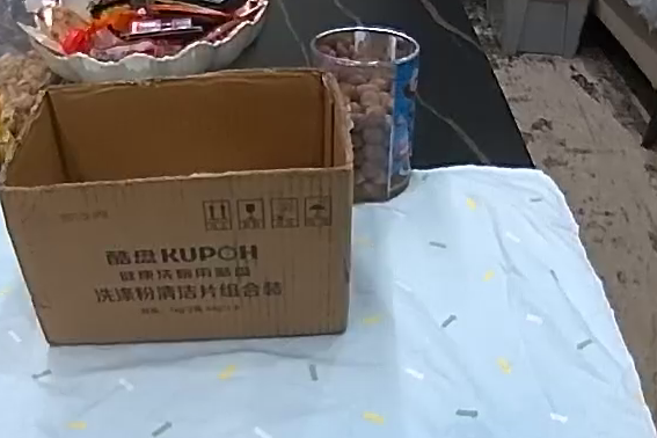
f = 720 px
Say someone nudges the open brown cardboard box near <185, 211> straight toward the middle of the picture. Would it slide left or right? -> Right
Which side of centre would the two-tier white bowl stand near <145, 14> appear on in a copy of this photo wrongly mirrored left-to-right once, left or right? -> Right
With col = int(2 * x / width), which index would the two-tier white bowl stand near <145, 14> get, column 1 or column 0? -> Column 0
